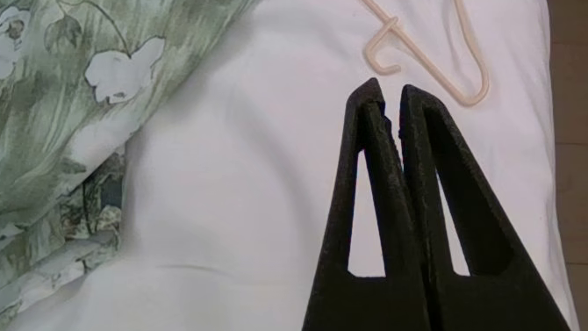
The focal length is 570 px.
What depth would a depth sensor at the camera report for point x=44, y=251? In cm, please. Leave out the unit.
28.0
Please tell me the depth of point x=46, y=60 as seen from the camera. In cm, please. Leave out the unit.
30.4
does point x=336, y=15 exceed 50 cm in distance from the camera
nope
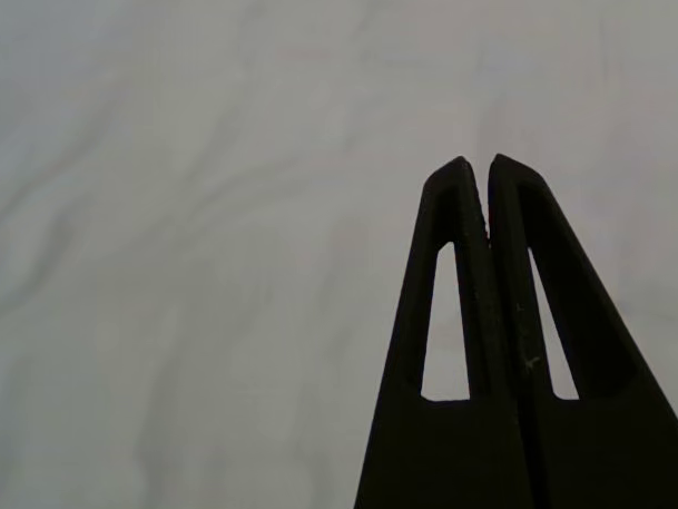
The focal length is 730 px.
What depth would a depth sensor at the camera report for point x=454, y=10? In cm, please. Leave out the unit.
40.2
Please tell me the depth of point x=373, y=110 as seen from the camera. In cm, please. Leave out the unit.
37.8
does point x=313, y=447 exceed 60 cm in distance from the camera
nope
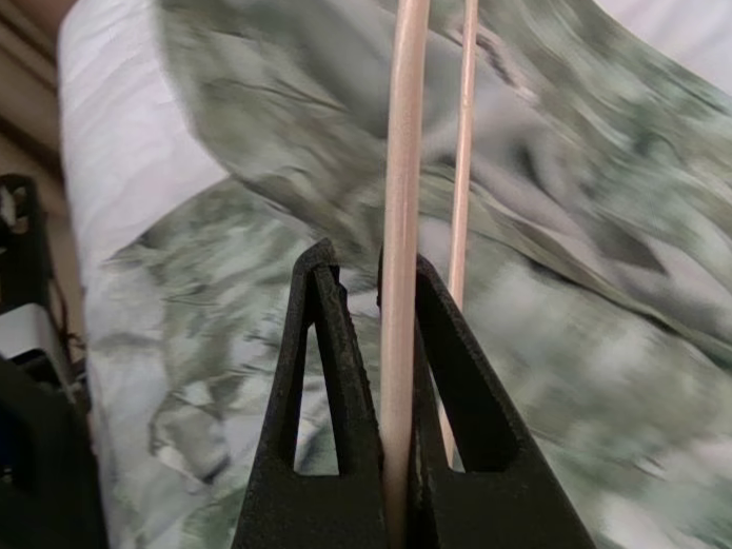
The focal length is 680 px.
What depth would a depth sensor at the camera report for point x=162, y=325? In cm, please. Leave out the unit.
49.2
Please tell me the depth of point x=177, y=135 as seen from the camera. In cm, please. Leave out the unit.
63.0
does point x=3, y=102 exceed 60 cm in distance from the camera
yep
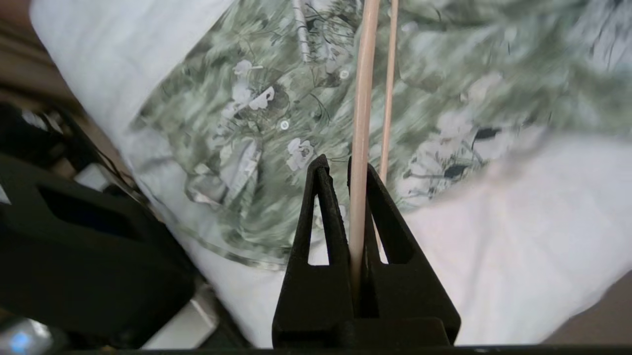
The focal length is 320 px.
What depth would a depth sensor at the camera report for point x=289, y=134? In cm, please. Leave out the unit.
41.4
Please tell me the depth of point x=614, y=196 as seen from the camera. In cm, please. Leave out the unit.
27.9
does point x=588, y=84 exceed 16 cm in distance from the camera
yep
